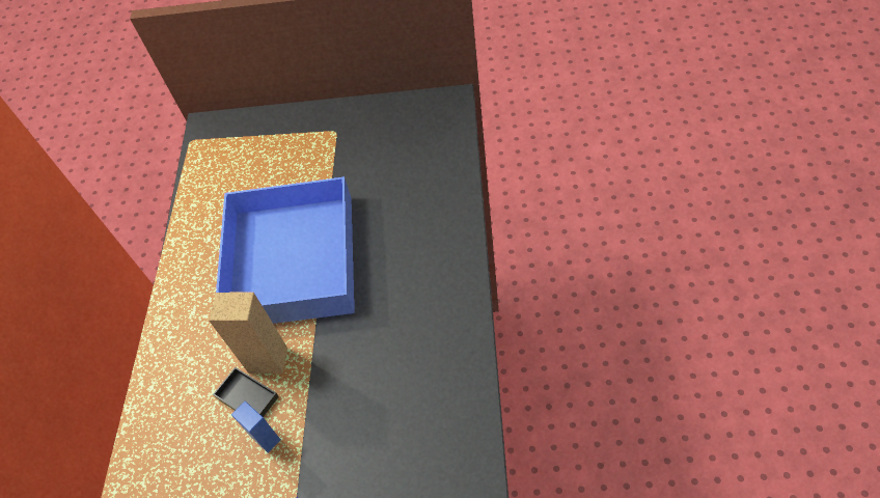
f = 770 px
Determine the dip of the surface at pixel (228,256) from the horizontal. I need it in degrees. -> 89
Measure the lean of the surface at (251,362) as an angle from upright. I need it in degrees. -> 0
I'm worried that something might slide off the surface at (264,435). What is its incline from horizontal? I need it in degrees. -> 90
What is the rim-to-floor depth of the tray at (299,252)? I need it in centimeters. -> 5.2
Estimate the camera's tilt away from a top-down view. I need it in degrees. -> 34
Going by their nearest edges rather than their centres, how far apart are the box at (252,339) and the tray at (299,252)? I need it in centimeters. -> 3.6
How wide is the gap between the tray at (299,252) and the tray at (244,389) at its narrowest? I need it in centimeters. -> 7.0
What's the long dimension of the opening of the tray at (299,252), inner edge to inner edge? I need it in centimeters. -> 20.7
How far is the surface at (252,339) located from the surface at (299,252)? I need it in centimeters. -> 22.8
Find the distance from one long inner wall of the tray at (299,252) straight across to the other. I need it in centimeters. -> 18.4
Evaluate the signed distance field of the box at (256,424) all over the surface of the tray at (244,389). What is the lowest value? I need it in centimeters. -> 0.6
